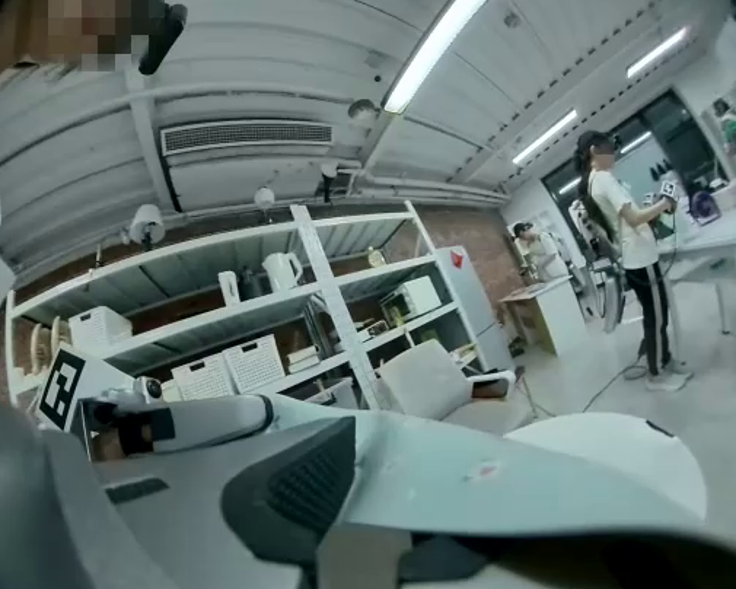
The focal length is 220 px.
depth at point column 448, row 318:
178cm
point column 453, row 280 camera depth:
181cm
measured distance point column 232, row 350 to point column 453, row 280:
168cm
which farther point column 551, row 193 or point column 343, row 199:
point column 551, row 193
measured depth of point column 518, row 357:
240cm
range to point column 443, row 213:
326cm
